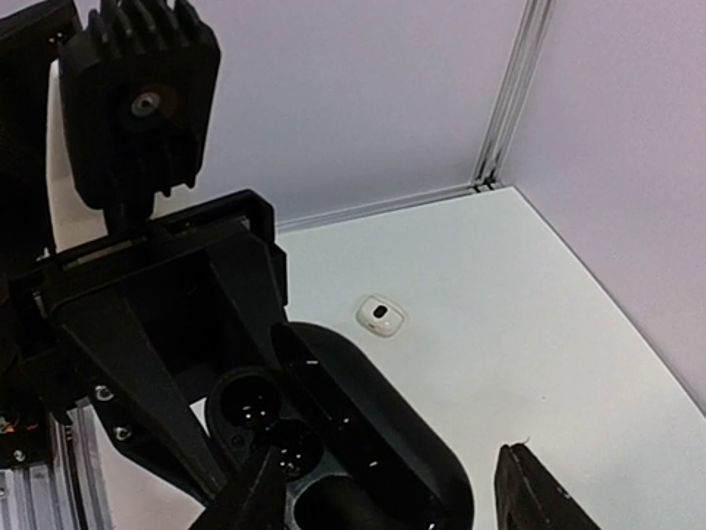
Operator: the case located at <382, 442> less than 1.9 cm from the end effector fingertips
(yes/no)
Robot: Yes.
